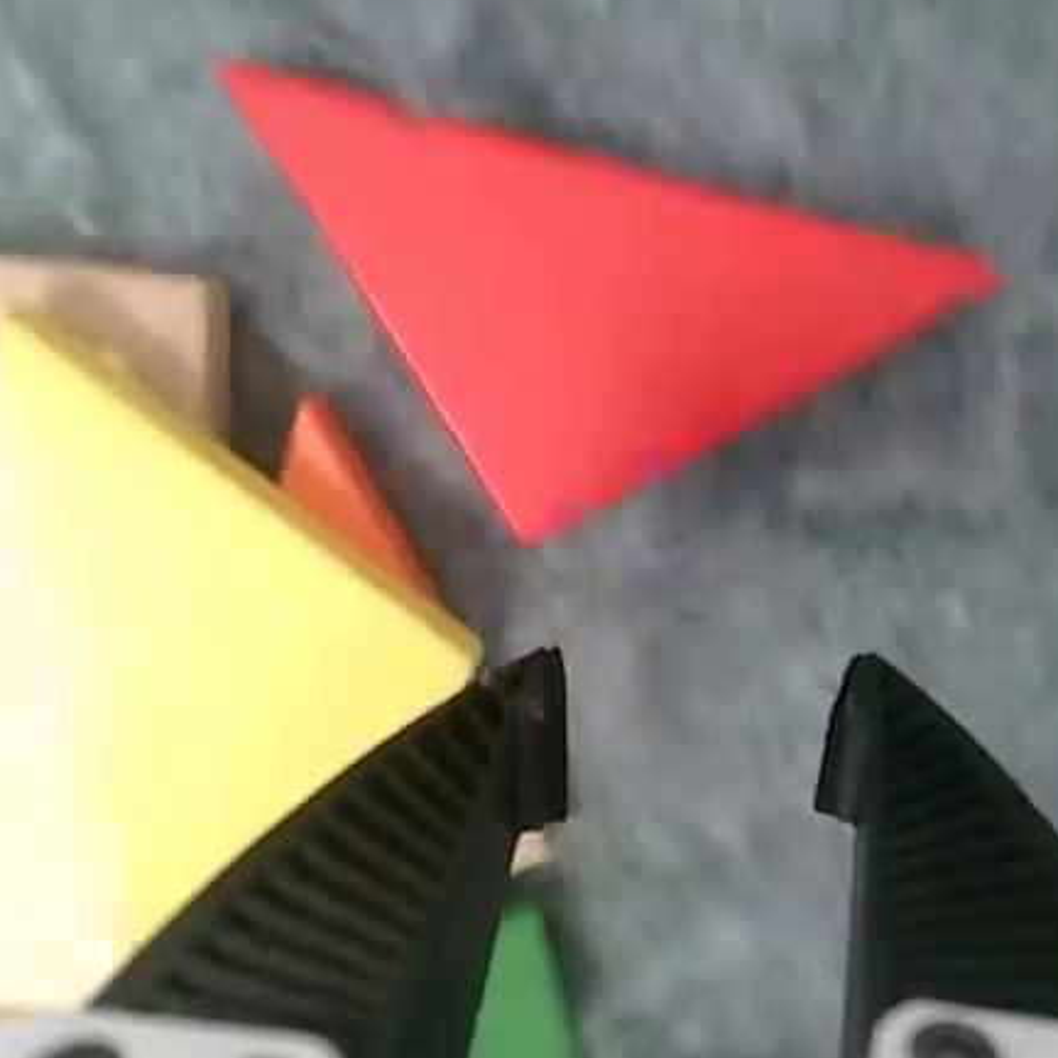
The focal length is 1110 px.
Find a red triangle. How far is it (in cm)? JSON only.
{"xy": [598, 290], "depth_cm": 13.7}
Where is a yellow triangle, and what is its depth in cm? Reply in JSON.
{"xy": [206, 630], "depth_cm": 14.5}
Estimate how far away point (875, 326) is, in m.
0.136
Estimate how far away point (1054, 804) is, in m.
0.161
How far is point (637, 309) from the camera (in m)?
0.137
